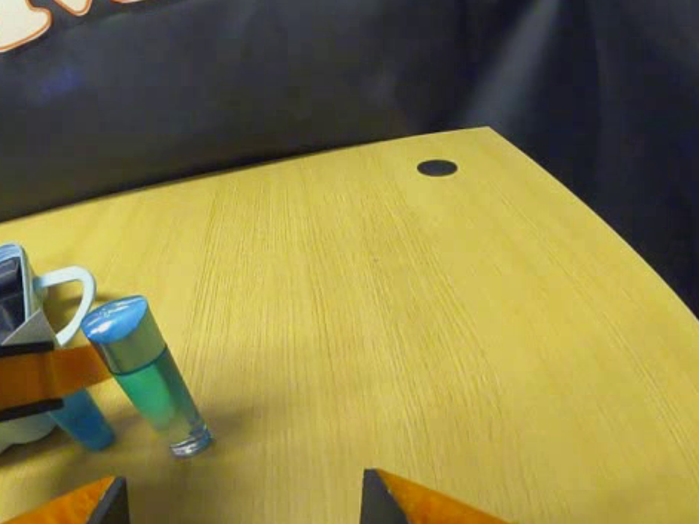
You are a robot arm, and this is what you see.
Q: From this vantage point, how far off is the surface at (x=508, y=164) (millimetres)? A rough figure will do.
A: 637
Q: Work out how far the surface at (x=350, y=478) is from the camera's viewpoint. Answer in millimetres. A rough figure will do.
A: 277
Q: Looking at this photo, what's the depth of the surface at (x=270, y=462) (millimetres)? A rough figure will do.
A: 292
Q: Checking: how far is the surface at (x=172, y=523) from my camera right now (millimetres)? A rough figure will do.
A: 249
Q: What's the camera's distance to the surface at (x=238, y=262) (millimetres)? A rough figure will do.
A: 512
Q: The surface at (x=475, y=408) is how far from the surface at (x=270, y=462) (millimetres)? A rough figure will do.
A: 148
